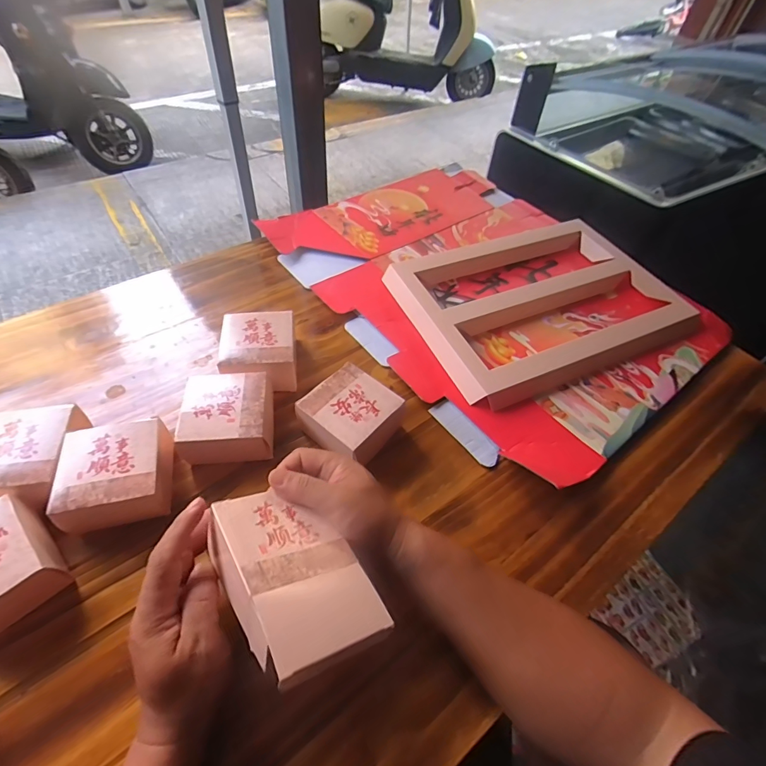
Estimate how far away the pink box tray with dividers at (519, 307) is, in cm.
61.8
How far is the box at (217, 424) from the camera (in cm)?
44.9
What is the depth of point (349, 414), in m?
0.43
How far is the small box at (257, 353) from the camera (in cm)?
50.7
